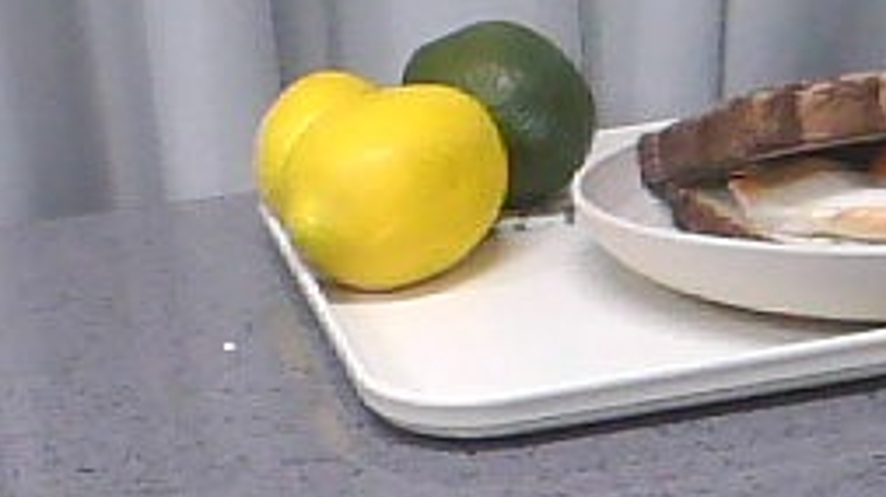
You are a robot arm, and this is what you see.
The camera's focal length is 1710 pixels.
The yellow lemon near [390, 187]: how wide?
Answer: ~7.7 cm
What's the distance between the round white plate near [821, 281] and the top bread slice near [796, 117]?
Answer: ~5.6 cm
Please report the distance between the lens and the yellow lemon near [390, 187].
Answer: ~52.7 cm
